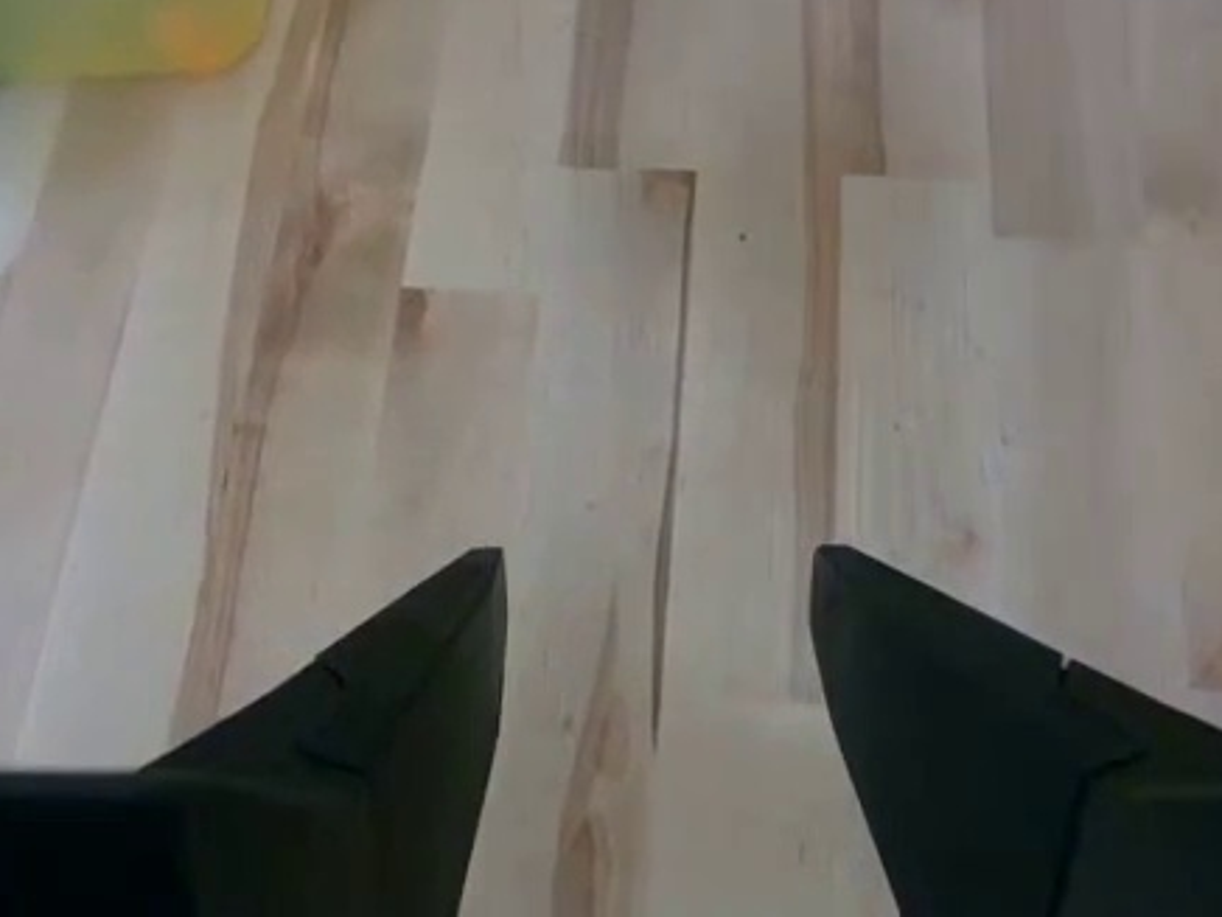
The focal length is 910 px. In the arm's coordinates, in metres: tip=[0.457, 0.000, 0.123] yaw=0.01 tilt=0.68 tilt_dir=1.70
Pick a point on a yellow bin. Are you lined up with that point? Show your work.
Yellow bin: pixel (135, 1)
Where the gripper would land if lowered straight down: (676, 659)
Offset right in the image ≈ -0.156 m
Offset up in the image ≈ 0.193 m
Image right, in the arm's axes = (cos(yaw), sin(yaw)) = (cos(0.01), sin(0.01)) = (1.000, 0.010)
Image up, in the arm's axes = (-sin(yaw), cos(yaw)) = (-0.010, 1.000)
Move = offset right * image right + offset up * image up = -0.156 * (1.000, 0.010) + 0.193 * (-0.010, 1.000) = (-0.158, 0.191) m
Target = tip + move = (0.457, 0.000) + (-0.158, 0.191) = (0.299, 0.191) m
Distance to move = sqrt((-0.158)^2 + 0.191^2) = 0.248 m
Lined up (within 0.02 m)? 0.248 >= 0.02, so no
